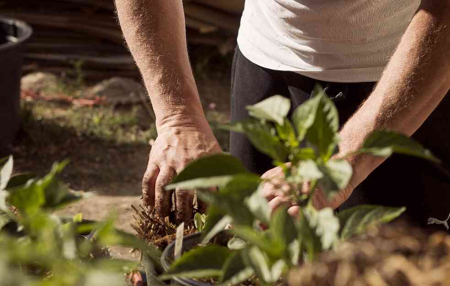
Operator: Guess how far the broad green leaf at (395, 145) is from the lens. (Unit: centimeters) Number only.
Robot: 97
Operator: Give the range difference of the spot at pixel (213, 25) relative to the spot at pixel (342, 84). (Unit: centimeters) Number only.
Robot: 174
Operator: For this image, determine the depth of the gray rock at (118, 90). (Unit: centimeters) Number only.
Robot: 293
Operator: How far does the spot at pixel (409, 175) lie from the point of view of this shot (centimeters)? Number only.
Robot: 141
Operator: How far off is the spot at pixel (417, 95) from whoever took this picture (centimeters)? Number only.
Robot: 123
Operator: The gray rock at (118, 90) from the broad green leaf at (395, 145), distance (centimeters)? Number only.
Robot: 205
